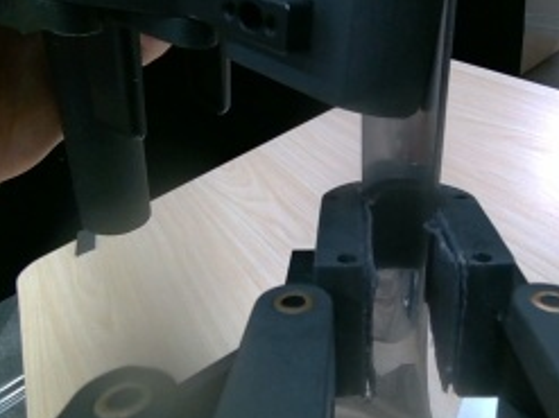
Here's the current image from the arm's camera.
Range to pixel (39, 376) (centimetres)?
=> 42.4 cm
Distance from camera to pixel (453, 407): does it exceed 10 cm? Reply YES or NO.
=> YES
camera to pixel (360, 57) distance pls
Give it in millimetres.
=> 78 mm
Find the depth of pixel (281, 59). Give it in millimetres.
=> 92 mm
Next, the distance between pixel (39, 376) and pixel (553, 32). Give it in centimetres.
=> 181.1 cm
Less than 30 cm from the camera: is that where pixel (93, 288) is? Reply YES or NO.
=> NO
